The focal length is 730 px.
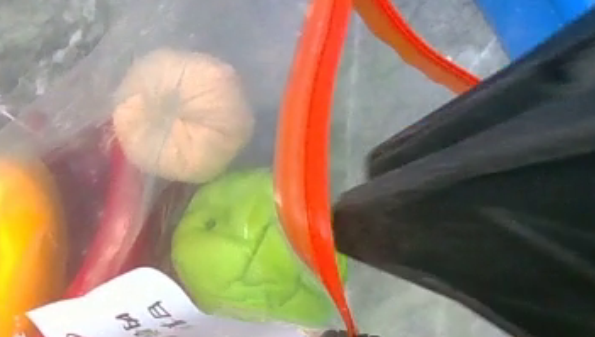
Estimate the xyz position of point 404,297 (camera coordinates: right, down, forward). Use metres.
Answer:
(0.056, 0.067, 0.376)

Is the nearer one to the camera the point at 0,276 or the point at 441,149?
the point at 441,149

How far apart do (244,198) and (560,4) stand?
0.135 m

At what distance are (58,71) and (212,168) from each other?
5.00 inches

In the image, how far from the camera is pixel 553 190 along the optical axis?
0.109 m

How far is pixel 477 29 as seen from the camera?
0.387 m

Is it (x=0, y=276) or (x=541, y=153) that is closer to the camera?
(x=541, y=153)

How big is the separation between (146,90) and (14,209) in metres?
0.069

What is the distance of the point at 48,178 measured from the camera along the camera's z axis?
0.301 metres

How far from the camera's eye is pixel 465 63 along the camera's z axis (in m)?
0.385

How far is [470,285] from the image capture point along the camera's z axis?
128 millimetres

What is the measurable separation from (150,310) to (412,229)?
0.478ft

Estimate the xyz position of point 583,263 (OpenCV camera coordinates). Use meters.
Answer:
(0.046, 0.015, 0.112)

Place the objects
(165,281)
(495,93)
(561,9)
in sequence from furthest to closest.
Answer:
(561,9), (165,281), (495,93)

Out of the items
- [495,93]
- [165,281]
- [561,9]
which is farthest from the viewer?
[561,9]

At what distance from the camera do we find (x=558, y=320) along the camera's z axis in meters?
0.119

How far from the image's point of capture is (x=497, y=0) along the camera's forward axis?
13.79 inches

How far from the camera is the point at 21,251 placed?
281 millimetres

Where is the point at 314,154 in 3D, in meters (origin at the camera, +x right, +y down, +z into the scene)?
(0.004, -0.002, 0.144)

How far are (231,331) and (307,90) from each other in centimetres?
12.6

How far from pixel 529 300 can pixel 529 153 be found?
0.098 feet

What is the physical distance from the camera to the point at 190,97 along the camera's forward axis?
0.271 meters

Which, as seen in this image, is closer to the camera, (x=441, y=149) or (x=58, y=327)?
(x=441, y=149)
